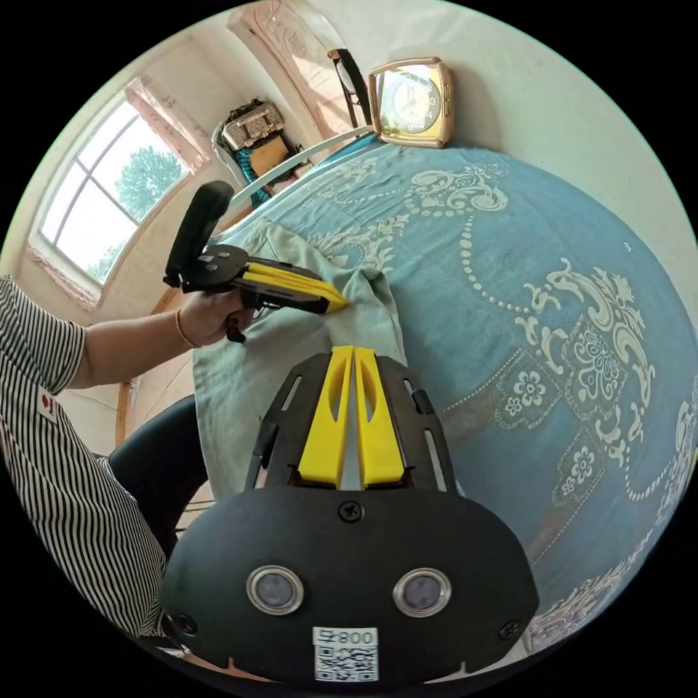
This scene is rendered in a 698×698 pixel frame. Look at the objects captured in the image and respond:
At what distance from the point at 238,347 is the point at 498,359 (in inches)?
15.51

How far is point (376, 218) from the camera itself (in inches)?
14.76

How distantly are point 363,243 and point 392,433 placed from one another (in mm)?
371

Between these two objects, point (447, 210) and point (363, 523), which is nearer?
point (363, 523)

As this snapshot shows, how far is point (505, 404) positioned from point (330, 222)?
0.491 metres

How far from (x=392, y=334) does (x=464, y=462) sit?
0.160m

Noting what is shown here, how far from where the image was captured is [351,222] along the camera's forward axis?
398 mm

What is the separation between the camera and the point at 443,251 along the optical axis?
0.931ft

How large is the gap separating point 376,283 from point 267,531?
293 millimetres

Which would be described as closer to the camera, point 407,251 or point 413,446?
point 413,446

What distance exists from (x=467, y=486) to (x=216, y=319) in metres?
0.329

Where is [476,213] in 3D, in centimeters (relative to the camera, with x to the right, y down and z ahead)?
(24.9, -27.3, 28.9)

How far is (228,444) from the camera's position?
0.849 feet

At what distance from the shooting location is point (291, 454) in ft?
0.209

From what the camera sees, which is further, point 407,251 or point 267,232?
point 267,232

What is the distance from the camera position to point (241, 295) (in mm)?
195

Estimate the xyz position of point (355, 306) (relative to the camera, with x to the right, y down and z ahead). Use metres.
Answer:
(0.011, -0.065, 0.267)

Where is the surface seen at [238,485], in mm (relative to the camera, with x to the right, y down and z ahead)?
(-151, 180, 226)

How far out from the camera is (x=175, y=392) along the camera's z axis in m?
1.479

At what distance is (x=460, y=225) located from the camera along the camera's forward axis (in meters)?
0.291

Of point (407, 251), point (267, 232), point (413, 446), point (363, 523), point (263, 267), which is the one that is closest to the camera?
point (363, 523)

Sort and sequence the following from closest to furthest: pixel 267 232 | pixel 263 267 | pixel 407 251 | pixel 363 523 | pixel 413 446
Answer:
pixel 363 523 → pixel 413 446 → pixel 263 267 → pixel 407 251 → pixel 267 232

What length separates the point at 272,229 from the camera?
0.444m
